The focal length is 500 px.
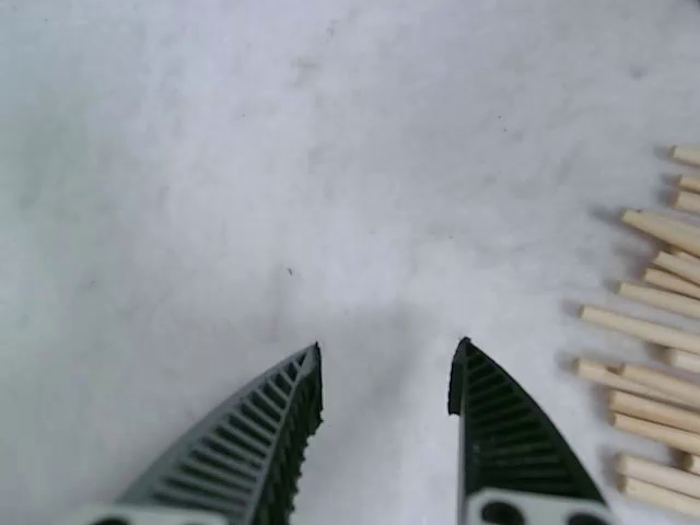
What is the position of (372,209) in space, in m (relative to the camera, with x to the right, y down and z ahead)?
(0.010, -0.013, 0.142)

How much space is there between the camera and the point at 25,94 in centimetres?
14.9

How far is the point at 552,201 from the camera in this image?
0.142 metres

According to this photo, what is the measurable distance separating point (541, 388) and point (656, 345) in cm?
3.3

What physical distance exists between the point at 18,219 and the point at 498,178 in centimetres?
13.8

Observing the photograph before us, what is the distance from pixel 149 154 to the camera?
146 millimetres

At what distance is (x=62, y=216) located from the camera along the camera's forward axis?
144 millimetres

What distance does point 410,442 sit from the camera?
0.440 ft

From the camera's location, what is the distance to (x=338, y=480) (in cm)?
13.3

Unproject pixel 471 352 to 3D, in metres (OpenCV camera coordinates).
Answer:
(0.030, 0.022, 0.112)

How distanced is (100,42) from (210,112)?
0.134 feet

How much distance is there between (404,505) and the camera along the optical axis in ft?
0.433

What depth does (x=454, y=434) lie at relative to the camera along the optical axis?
134 millimetres

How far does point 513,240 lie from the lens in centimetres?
14.0

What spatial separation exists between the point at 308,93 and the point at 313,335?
71 millimetres

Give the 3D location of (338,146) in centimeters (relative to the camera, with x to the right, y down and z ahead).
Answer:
(0.0, -3.2, 14.5)

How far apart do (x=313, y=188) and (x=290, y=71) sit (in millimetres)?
36

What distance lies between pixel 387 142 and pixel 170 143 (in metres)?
0.064
